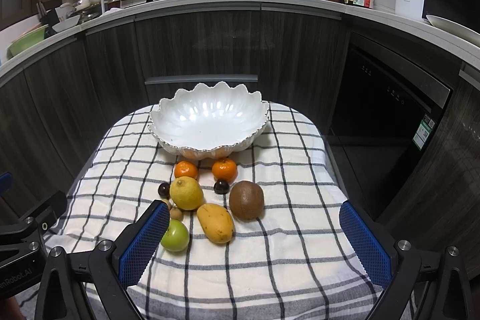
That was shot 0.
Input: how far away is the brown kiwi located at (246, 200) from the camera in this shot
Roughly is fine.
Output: 306 millimetres.
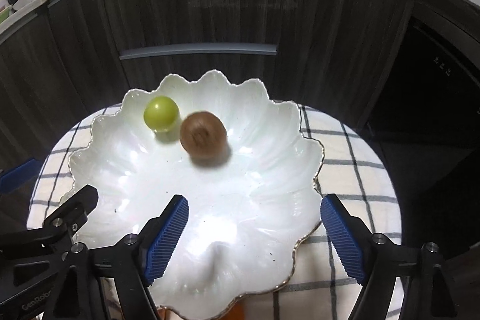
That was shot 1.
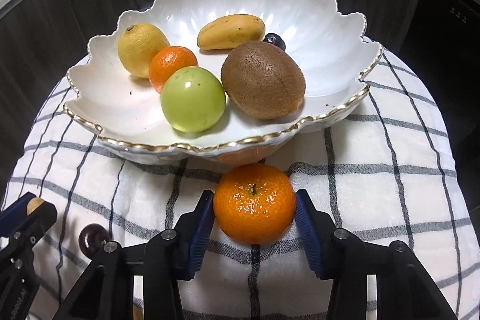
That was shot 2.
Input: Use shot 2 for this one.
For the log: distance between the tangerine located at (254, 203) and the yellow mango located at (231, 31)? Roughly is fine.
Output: 176 millimetres.
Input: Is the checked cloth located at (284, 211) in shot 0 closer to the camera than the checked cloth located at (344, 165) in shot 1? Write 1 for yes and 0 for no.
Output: 0
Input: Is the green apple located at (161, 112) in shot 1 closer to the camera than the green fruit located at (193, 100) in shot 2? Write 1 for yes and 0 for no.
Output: 0
